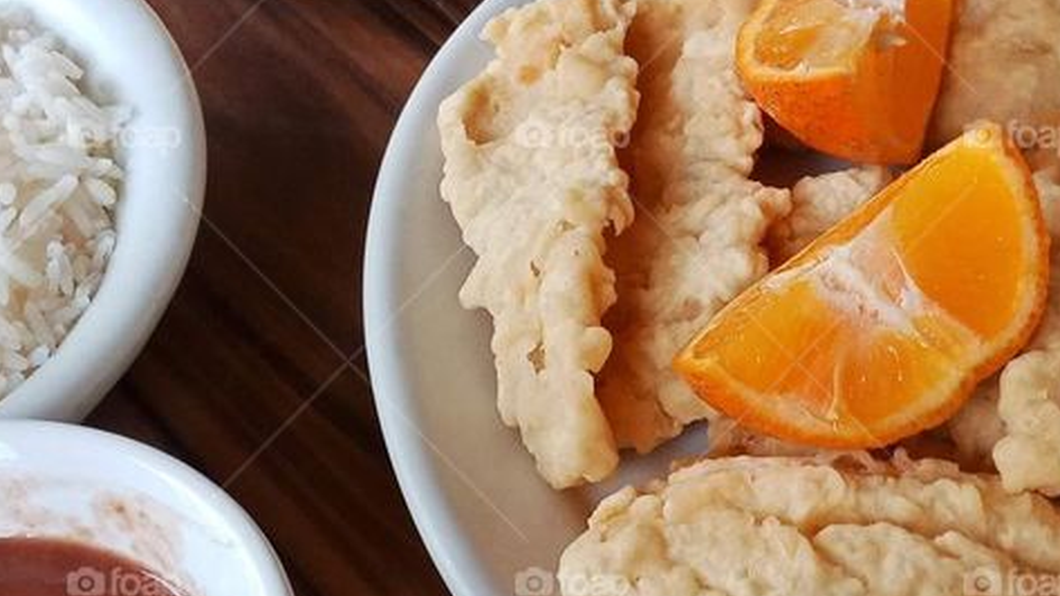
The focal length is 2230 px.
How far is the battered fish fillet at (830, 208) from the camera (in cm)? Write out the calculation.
Edges: (770, 265), (892, 175)
Physical size ≈ 3.6 cm
Size in the image = √((892 − 770)² + (265 − 175)²) = 152 px
Depth = focal length × physical size / size in the image = 2230 × 3.6 / 152 = 52.8 cm
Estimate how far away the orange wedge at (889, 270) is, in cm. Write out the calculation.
Edges: (704, 408), (1029, 167)
Physical size ≈ 8.6 cm
Size in the image = √((1029 − 704)² + (408 − 167)²) = 405 px
Depth = focal length × physical size / size in the image = 2230 × 8.6 / 405 = 47.4 cm
